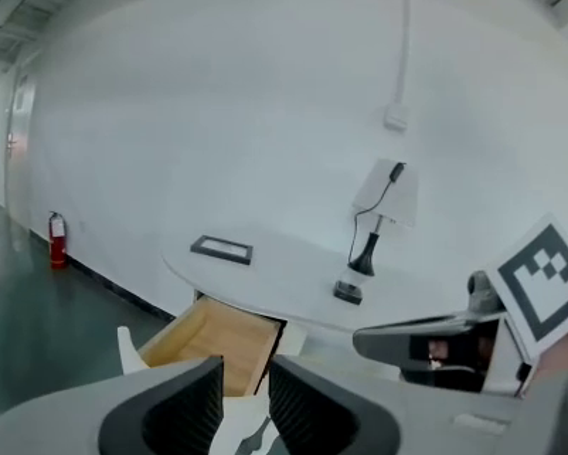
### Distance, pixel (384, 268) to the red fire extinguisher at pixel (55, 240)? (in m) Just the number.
2.195

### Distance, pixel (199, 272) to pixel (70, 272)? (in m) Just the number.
1.735

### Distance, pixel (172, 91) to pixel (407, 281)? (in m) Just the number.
1.388

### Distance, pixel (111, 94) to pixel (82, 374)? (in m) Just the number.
1.615

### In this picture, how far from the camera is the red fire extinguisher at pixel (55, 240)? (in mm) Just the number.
1116

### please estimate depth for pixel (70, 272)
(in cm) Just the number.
118.9

